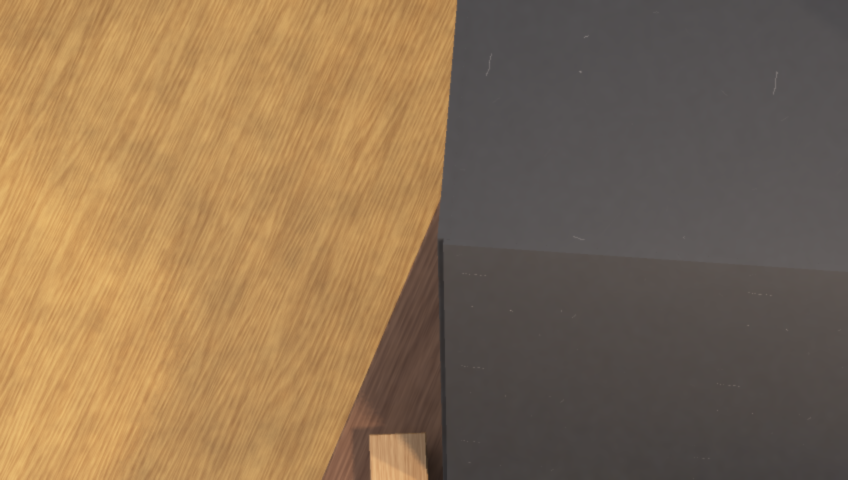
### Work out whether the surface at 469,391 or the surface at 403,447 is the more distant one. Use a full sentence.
Checking the surface at 469,391 against the surface at 403,447, the farther from the camera turns out to be the surface at 403,447.

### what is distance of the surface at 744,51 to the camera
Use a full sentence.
In this image, the depth of the surface at 744,51 is roughly 1.4 m.

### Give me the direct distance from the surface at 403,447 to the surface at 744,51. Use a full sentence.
The distance of the surface at 403,447 from the surface at 744,51 is about 0.6 m.

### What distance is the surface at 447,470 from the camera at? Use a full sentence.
In this image, the depth of the surface at 447,470 is roughly 1.8 m.

